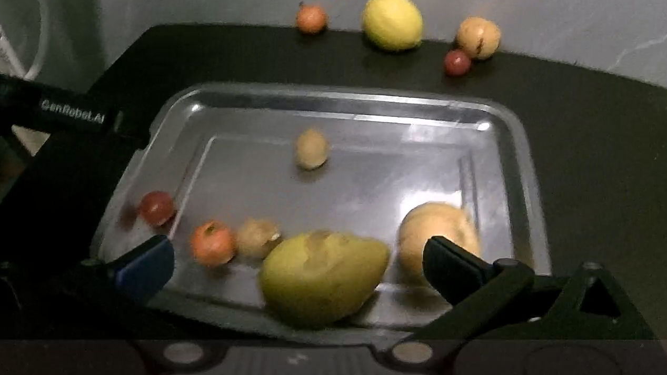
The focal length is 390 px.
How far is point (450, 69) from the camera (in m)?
0.334
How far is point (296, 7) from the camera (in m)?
0.419
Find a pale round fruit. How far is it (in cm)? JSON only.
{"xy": [428, 220], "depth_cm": 20.1}
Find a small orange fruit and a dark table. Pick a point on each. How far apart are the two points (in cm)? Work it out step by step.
Small orange fruit: pixel (311, 19), depth ≈ 40.4 cm
Dark table: pixel (611, 148), depth ≈ 26.0 cm
Gap in the image plane ≈ 29.3 cm
Depth gap = 40.4 − 26.0 = 14.4 cm
Straight-line distance = √(gap in the image plane² + depth gap²) = √(29.3² + 14.4²) = 32.6 cm
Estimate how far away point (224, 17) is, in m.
0.455
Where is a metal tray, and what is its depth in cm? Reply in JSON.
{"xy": [514, 148], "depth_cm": 25.5}
